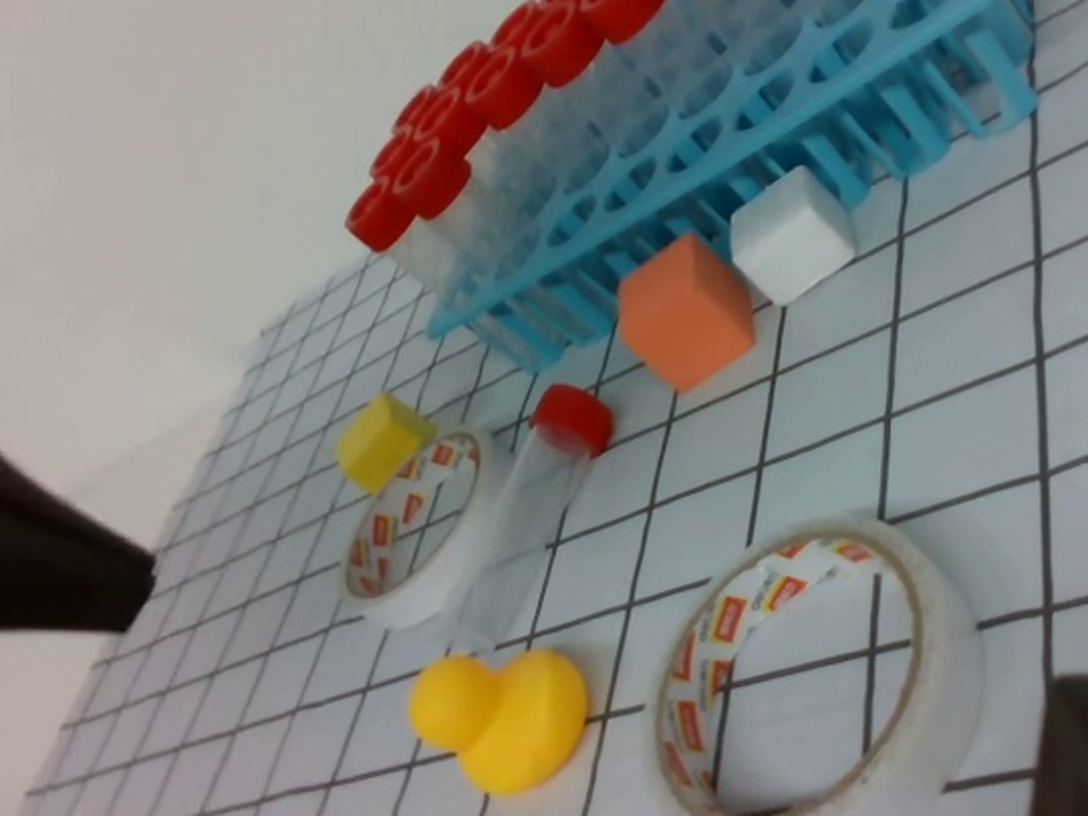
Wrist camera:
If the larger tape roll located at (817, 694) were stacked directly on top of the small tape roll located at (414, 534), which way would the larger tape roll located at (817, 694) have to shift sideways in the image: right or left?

left

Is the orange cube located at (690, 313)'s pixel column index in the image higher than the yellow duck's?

yes

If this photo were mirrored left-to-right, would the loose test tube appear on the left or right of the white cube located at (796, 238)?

right

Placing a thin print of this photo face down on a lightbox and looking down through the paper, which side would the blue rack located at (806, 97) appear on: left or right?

left

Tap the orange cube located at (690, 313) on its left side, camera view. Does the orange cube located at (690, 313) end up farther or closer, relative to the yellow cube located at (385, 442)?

farther

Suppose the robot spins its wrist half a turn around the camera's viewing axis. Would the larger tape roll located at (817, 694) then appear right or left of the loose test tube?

left

